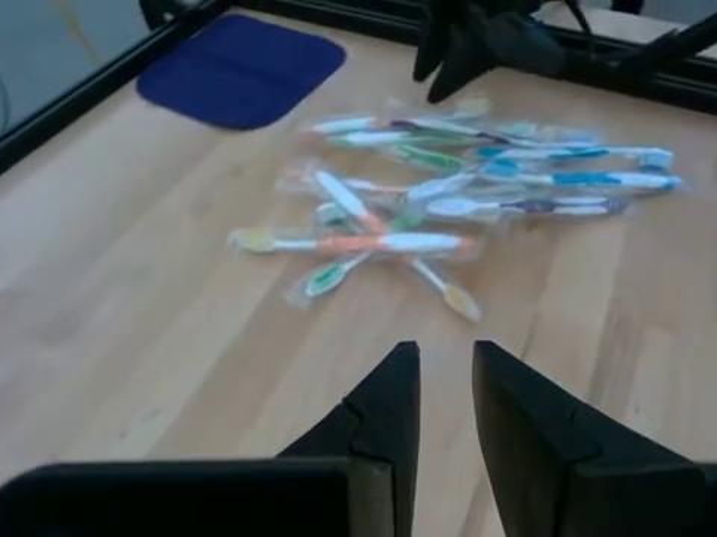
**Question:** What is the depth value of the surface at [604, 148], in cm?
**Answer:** It's roughly 40.9cm from the lens.

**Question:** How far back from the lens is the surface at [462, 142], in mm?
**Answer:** Estimated at 449mm.

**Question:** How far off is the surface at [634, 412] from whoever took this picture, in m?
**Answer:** I'd say 0.288m.

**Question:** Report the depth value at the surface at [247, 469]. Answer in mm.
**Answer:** Roughly 37mm from the viewpoint.

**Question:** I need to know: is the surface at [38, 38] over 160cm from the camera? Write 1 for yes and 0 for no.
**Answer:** 1

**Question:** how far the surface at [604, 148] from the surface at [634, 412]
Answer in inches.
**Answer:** Looks like 9.3in.

